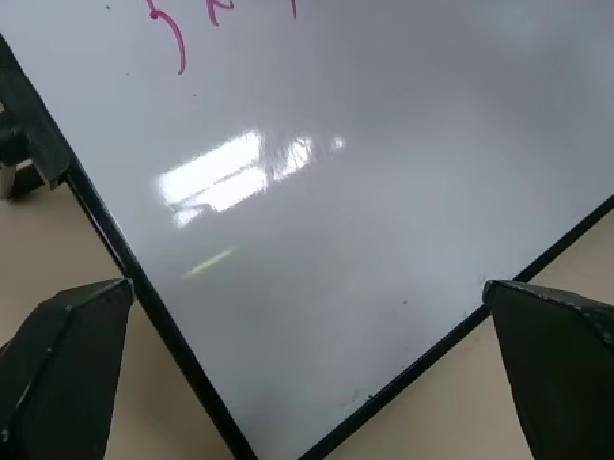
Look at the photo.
<question>What's the z-distance of the spot at 467,265 from the camera (inches)? A rough figure will do. Don't use digits.</question>
<answer>Eight inches.</answer>
<question>What's the z-distance of the spot at 125,16 from the camera (inches)? A rough figure will do. Don't use digits.</question>
<answer>Six inches.</answer>
<question>What's the z-distance of the spot at 527,4 from the camera (inches)? A rough figure will do. Don't use digits.</question>
<answer>Ten inches.</answer>
